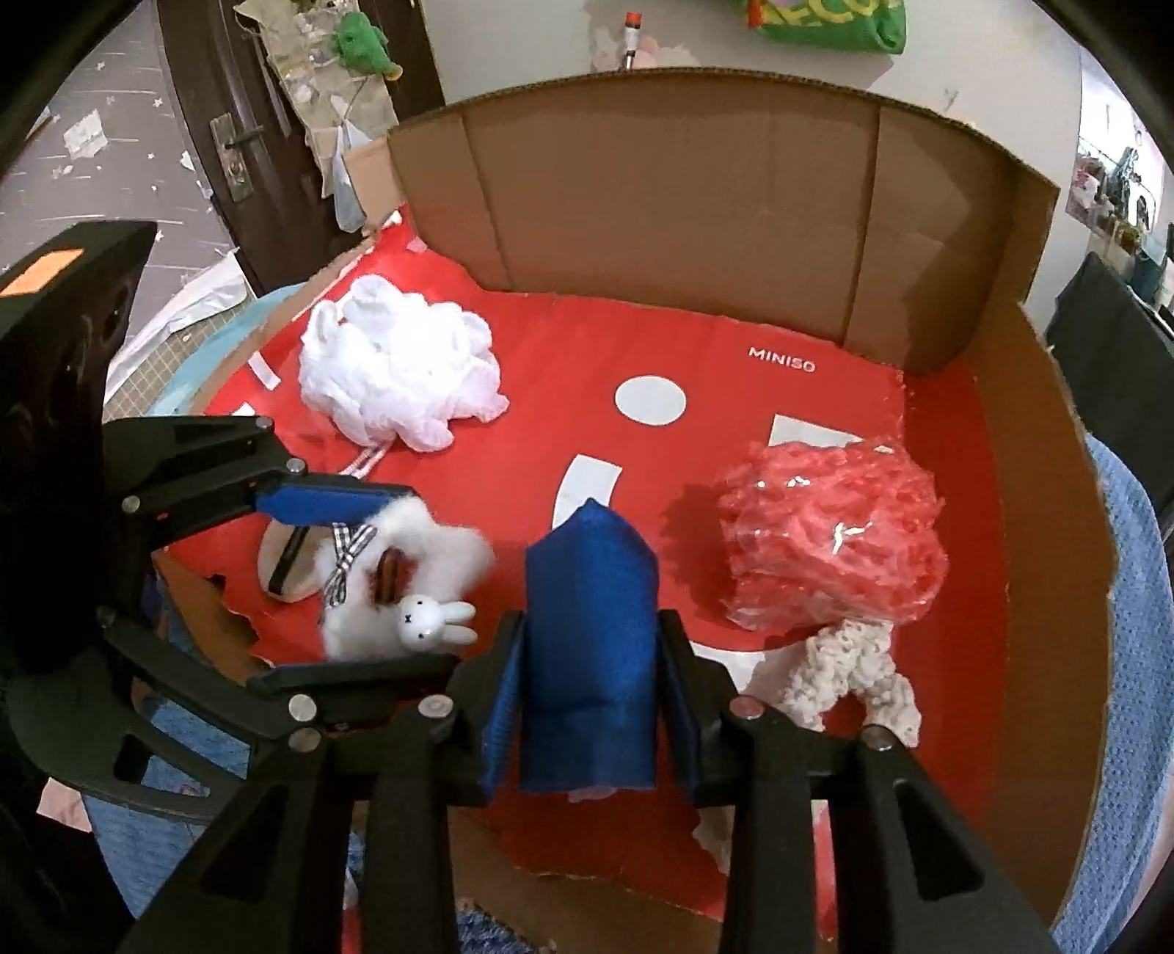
Ignore everything else; how wide is the folded blue cloth near (587, 623) in cm? Digits only.
3.3
If you stretched a string from the cream scrunchie near (850, 668) straight to the folded blue cloth near (587, 623), how long would it be in cm? Digits only.
7.1
